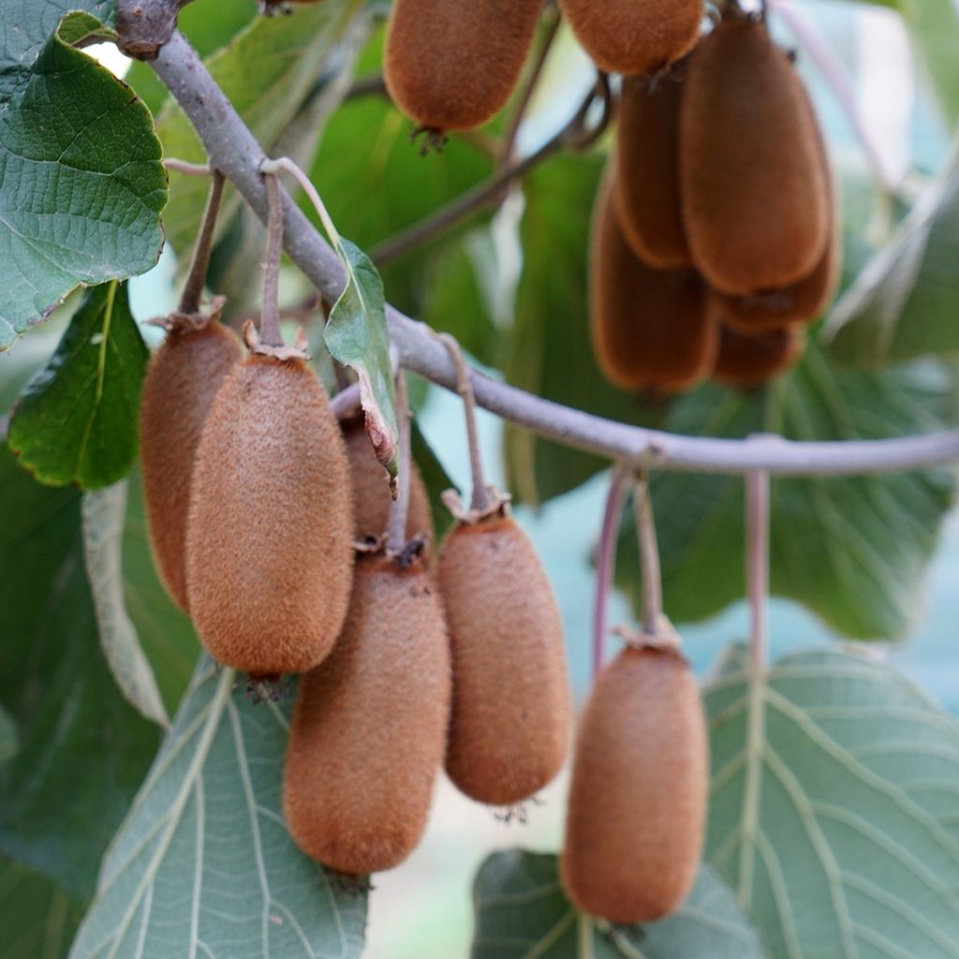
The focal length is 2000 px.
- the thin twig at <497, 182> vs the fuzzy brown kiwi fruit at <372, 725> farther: The thin twig
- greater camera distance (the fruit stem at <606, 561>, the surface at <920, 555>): The surface at <920, 555>
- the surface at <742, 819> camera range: 0.58m
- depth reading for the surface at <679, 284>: 0.54m
